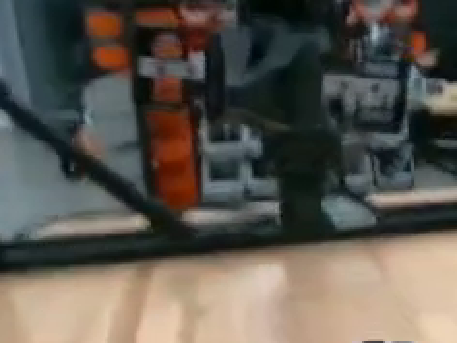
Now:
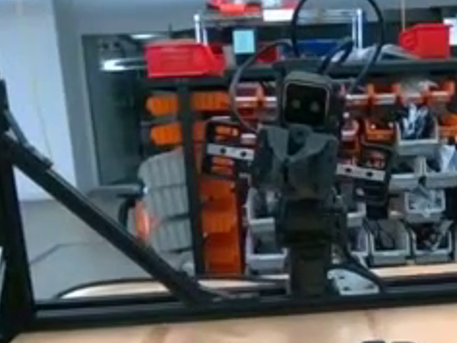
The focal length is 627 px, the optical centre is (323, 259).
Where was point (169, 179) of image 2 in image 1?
[114, 105]
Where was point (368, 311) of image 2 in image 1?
[368, 242]
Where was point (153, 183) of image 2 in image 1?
[97, 109]
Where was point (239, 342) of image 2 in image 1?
[233, 279]
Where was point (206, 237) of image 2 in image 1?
[158, 166]
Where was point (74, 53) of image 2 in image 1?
out of view
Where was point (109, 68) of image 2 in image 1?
out of view
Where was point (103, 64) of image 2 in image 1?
out of view
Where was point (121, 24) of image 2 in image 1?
out of view
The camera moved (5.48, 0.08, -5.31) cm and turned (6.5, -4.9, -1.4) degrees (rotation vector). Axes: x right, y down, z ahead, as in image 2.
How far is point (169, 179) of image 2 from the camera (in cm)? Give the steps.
Match in image 1: (114, 105)
Lens distortion: small
Without the rotation = (114, 105) rotated by (-6.5, 4.9, 1.4) degrees = (179, 177)
Parallax in x = 179 − 169 = 10 px
Pixels from centre = 179 − 323 = -144 px
Depth = (focal length × move right − pixels from centre × move ahead) / parallax = (627 × 5.48 − (-144) × (-5.31)) / 10 = (3435.96 − 764.64) / 10 = 2671.32 / 10 = 267.1 cm
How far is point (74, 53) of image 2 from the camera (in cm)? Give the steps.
Match in image 1: out of view, so can't triangulate
Depth ≈ 500.1 cm
